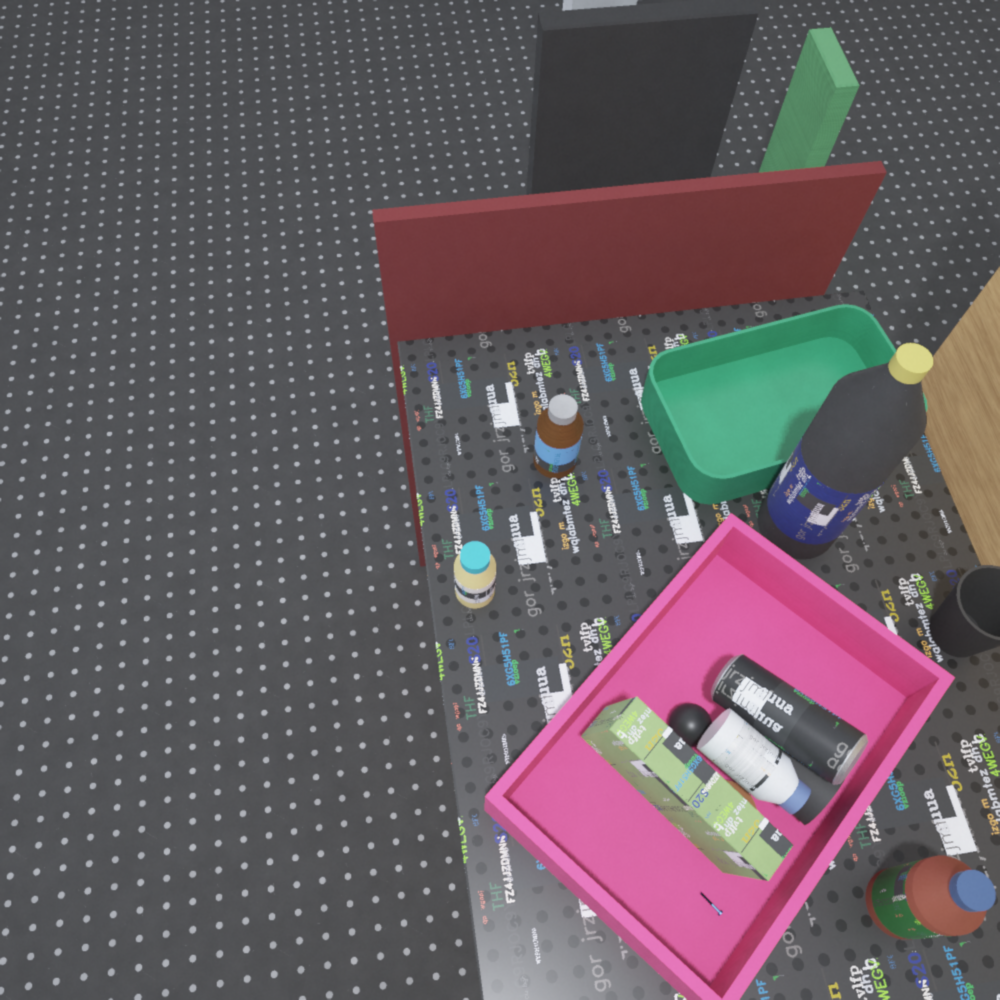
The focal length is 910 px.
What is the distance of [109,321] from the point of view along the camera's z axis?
2235mm

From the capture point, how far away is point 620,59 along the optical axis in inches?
70.98

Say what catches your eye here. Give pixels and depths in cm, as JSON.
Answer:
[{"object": "box", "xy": [687, 790], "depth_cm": 75.9}]

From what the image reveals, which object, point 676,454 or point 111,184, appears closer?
point 676,454

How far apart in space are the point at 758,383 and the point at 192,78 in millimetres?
2227

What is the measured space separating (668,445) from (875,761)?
0.39 metres

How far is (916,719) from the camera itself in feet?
2.79

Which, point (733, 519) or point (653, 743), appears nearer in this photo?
point (653, 743)

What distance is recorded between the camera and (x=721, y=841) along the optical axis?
0.76 m

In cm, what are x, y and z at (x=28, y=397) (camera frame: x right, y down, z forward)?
(-109.8, -23.9, 212.9)

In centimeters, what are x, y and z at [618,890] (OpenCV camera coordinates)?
(10.9, 36.1, 84.4)

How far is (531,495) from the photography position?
1.03 meters

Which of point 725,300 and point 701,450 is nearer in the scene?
point 701,450

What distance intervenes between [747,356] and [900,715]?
0.46m

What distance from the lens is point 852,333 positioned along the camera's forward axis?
112.6 centimetres

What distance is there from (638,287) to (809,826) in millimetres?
711

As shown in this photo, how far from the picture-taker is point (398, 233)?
1.08m

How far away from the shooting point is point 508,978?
811 millimetres
